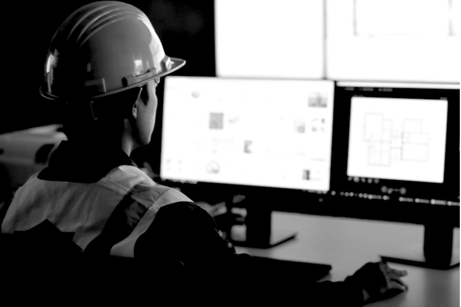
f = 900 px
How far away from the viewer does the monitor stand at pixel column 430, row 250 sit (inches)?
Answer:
78.3 in
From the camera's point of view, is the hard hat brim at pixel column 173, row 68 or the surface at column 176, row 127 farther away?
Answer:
the surface at column 176, row 127
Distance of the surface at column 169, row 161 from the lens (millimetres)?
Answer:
2165 mm
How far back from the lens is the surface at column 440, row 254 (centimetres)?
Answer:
197.9 cm
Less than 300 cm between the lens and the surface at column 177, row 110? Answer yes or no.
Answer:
yes
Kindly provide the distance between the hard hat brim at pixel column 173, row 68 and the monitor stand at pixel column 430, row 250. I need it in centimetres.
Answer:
69.8 cm
